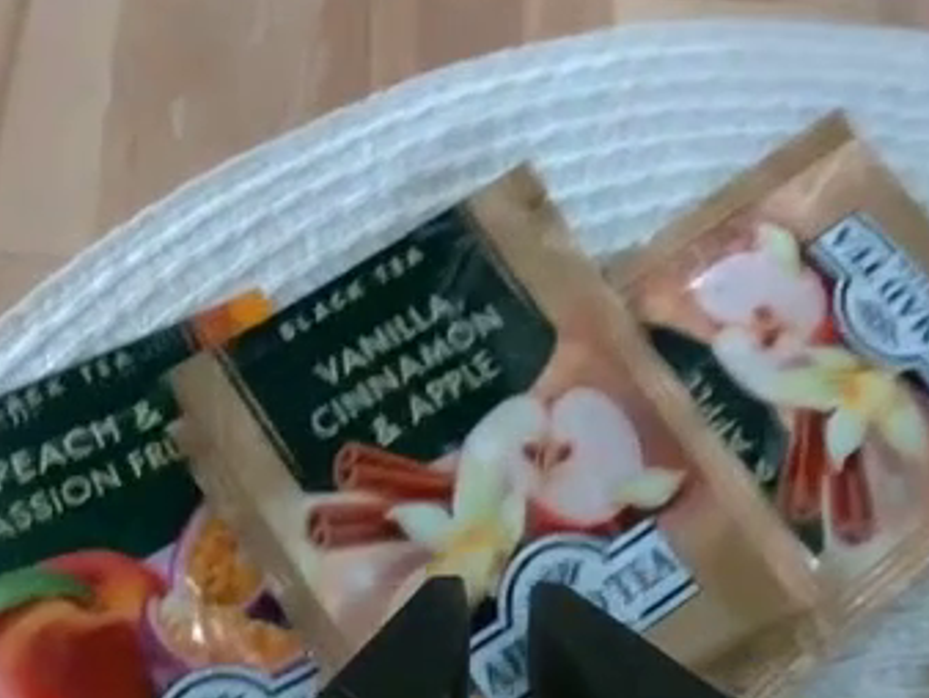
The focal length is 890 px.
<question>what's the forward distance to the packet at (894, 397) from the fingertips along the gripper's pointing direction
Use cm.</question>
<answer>The packet at (894, 397): 4.0 cm.</answer>
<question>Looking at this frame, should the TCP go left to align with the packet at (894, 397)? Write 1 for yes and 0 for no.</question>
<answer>0</answer>
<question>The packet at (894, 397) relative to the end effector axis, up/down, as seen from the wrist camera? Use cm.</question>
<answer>I'd say 1.9 cm up.</answer>
